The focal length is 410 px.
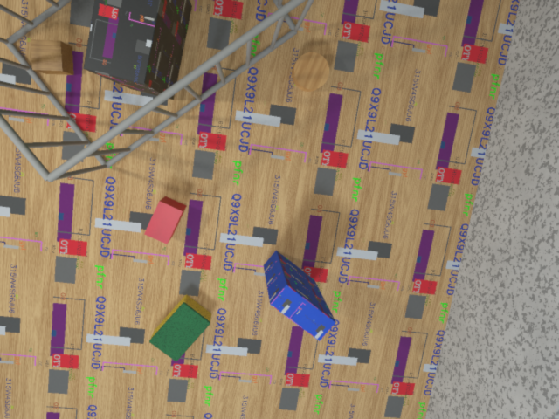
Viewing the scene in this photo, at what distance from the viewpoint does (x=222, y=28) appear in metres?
0.648

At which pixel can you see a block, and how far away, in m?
(165, 219), 0.640 m

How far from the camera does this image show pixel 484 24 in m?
0.685

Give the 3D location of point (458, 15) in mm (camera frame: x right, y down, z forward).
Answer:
(296, -322, 678)

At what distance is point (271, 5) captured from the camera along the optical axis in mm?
649

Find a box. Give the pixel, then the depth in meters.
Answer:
(297, 296), 0.555 meters

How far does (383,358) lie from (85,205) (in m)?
0.601

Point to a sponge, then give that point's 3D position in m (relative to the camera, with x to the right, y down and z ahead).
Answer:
(181, 328), at (-0.165, 0.200, 0.688)

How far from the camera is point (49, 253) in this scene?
68.5 centimetres

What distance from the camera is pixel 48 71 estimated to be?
605 millimetres

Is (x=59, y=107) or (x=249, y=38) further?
(x=59, y=107)

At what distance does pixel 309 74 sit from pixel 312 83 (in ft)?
0.045

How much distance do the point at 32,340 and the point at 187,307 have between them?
281 mm

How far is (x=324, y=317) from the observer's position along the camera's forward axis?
1.852 feet

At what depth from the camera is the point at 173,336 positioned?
68.9 cm

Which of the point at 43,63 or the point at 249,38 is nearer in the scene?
the point at 249,38

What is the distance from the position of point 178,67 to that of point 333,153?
285 millimetres

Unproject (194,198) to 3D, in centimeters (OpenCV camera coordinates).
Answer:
(-14.4, -1.8, 69.1)

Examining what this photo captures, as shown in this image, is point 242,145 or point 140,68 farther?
point 242,145

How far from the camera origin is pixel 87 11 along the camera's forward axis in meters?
0.626

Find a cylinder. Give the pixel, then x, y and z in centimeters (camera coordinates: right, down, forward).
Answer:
(310,72), at (4.8, -21.5, 64.0)
